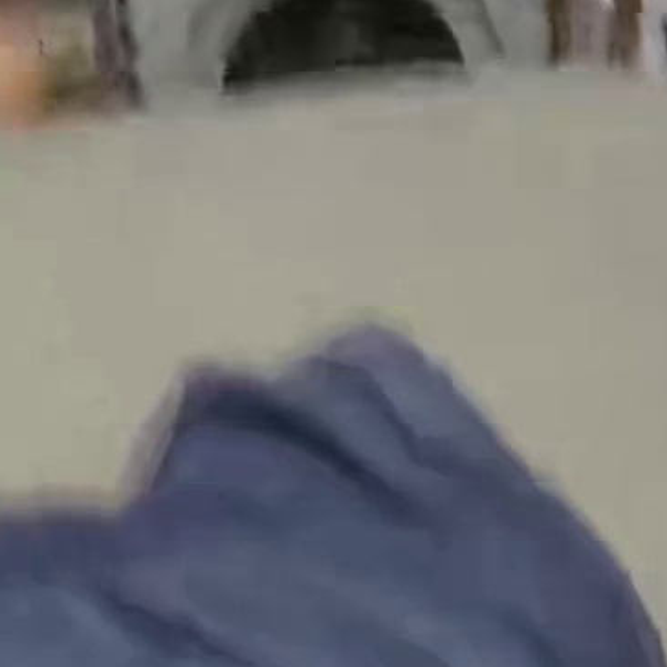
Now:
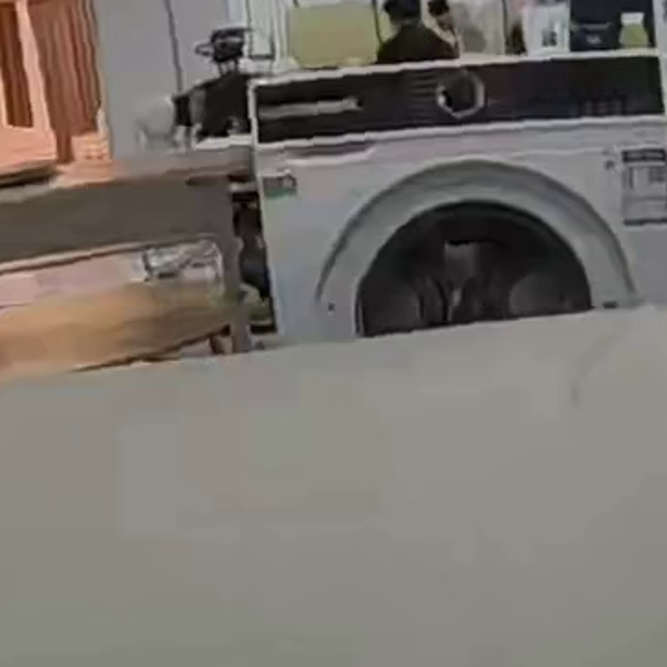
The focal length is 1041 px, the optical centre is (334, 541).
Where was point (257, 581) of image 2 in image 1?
[37, 335]
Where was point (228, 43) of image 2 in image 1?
out of view
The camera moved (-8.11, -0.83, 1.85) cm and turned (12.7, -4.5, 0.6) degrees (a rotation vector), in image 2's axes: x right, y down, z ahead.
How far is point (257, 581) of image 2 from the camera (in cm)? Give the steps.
Same point in image 1: (37, 335)
Lens distortion: too large to triangulate
Depth by eye ≈ 57.5 cm
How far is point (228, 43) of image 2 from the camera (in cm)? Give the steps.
Same point in image 1: out of view, so can't triangulate
Depth by eye ≈ 266.1 cm
